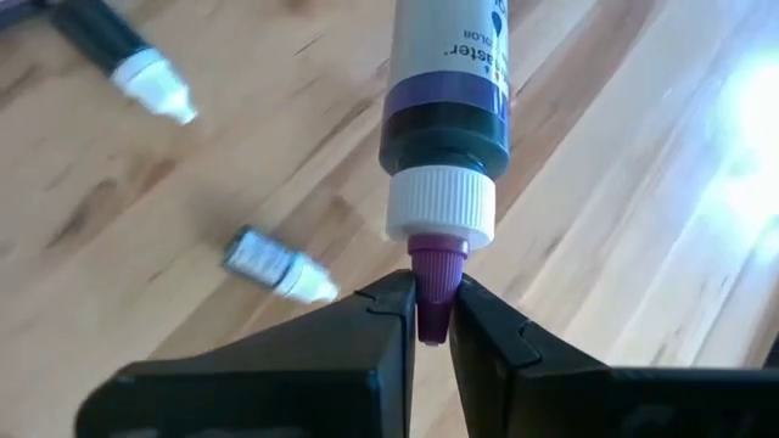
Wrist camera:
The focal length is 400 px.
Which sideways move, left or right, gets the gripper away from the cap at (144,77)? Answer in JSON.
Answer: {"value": "right"}
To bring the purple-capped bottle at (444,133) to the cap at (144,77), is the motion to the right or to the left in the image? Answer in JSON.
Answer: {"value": "left"}
